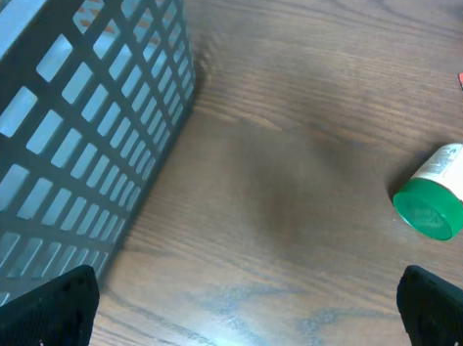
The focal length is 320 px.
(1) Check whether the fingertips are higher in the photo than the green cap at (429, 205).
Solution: No.
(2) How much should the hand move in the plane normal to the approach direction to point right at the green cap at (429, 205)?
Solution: The sideways and vertical offset from the gripper's axis to the green cap at (429, 205) is 17.4 cm right and 8.9 cm down.
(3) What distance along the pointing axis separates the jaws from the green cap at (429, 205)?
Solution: Still 18.3 cm.
